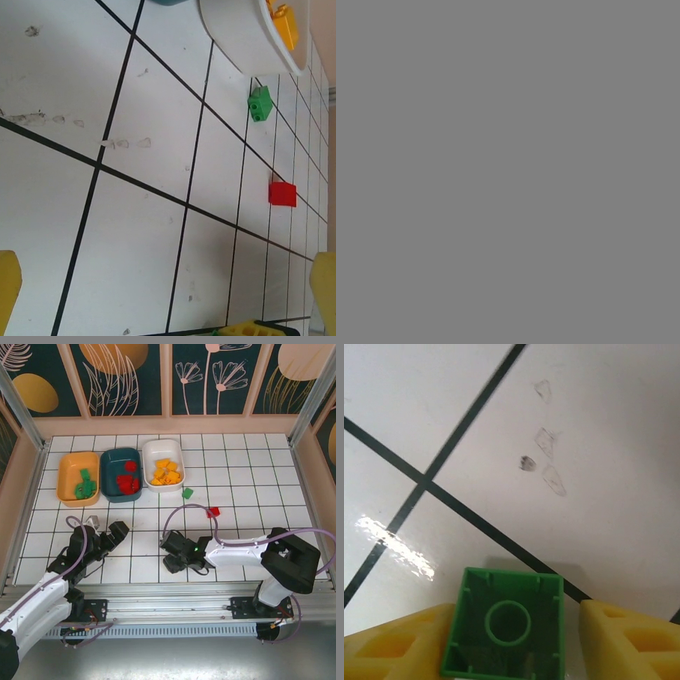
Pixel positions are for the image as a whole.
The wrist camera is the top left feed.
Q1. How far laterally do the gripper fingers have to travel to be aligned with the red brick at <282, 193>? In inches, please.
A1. 6.3 in right, roughly.

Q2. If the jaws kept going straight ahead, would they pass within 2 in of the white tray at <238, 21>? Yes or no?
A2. No.

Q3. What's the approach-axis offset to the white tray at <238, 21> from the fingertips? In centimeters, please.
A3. 22.0 cm along the approach axis.

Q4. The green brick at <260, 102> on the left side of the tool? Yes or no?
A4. No.

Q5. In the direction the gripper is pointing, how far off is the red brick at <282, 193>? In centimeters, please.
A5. Something like 26.7 cm.

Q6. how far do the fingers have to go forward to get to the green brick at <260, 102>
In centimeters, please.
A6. 28.7 cm.

